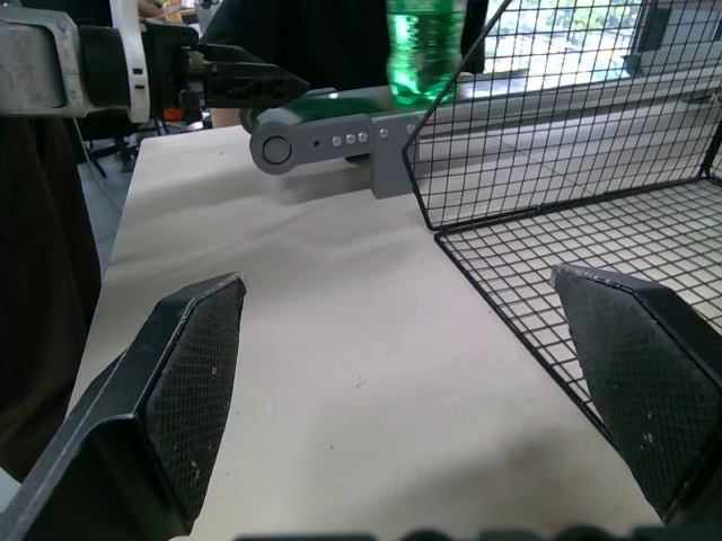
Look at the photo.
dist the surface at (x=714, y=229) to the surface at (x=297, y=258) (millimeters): 302
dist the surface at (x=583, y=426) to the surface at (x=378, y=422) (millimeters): 90
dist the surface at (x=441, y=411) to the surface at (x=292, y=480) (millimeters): 72
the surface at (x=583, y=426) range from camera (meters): 0.192
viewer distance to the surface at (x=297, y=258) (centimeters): 32.6
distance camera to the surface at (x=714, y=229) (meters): 0.315
